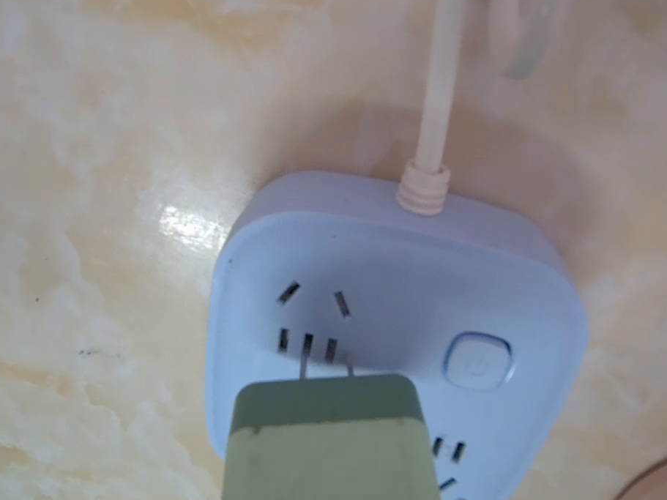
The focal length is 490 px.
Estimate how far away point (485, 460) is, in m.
0.143
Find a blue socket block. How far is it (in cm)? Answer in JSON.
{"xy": [506, 270], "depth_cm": 11.4}
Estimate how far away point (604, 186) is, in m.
0.132
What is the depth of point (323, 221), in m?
0.114
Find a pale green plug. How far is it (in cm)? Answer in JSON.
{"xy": [332, 498], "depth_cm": 8.6}
